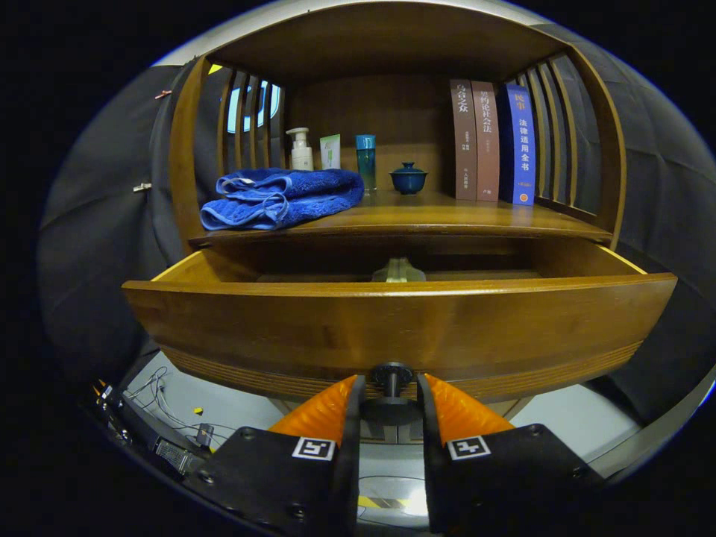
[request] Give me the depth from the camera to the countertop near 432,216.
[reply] 247 mm
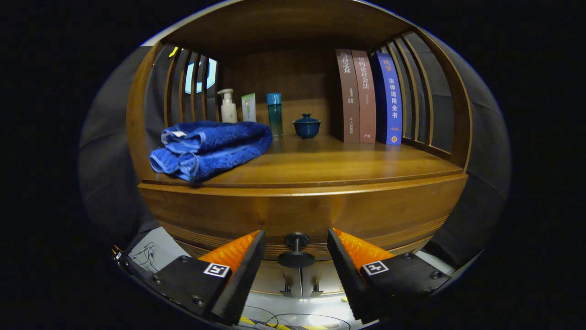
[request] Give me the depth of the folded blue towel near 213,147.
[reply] 168 mm
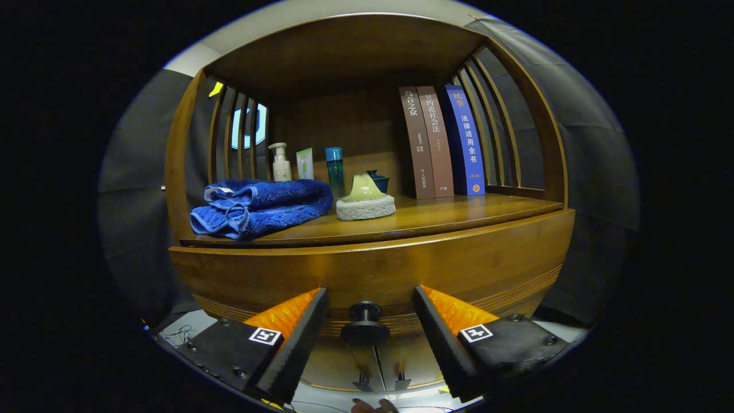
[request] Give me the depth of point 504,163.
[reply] 278 mm
